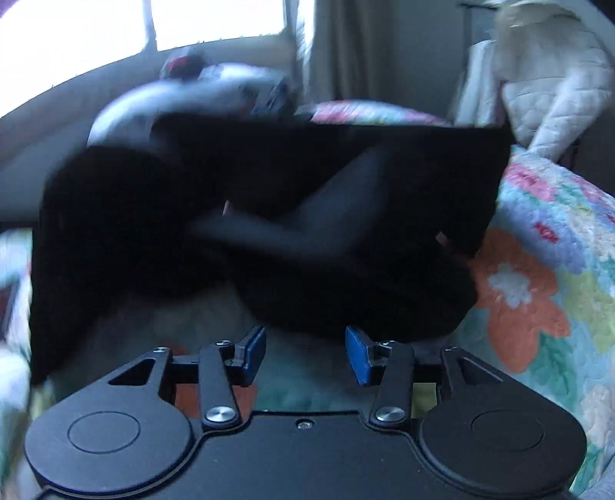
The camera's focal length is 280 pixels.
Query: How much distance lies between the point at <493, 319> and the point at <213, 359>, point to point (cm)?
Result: 22.5cm
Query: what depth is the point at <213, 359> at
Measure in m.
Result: 0.084m
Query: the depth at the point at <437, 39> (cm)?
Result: 93.8cm
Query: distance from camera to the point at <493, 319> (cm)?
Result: 20.3cm
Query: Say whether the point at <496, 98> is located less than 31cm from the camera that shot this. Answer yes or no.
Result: no
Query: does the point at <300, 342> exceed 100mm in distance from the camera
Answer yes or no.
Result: yes
